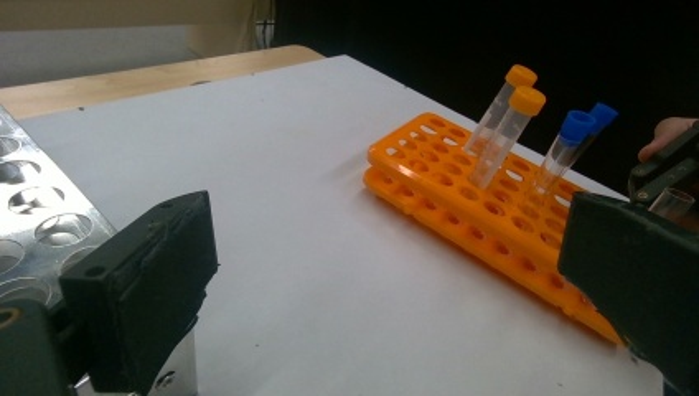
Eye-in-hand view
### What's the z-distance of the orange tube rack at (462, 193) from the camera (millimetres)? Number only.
287

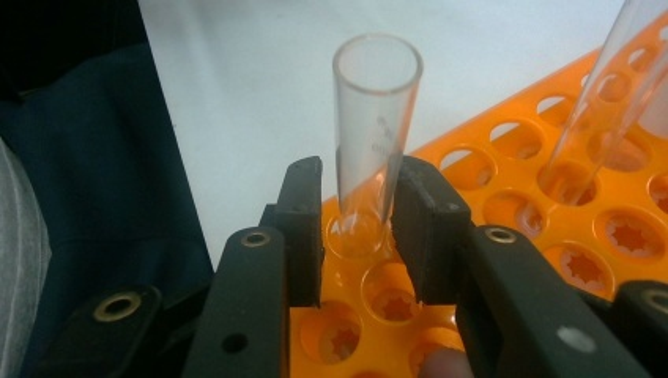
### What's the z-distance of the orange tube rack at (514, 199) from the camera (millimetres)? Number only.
113

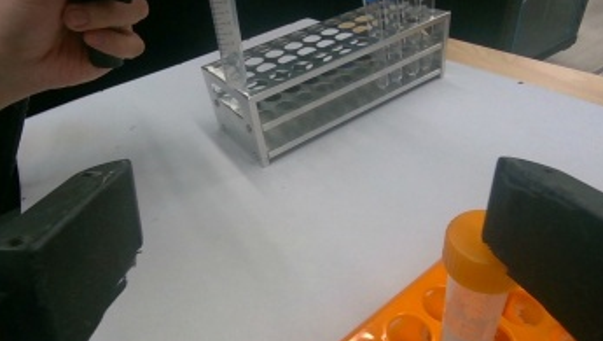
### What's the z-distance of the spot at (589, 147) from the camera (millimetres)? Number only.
319

